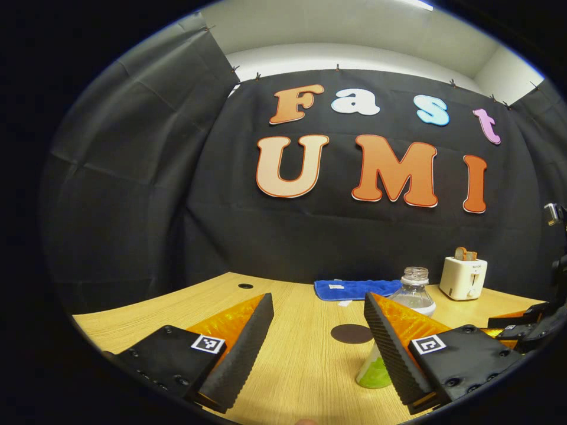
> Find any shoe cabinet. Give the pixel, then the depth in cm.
No shoe cabinet in view, so I can't say.
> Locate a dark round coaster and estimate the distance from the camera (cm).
(351, 333), 32.9cm
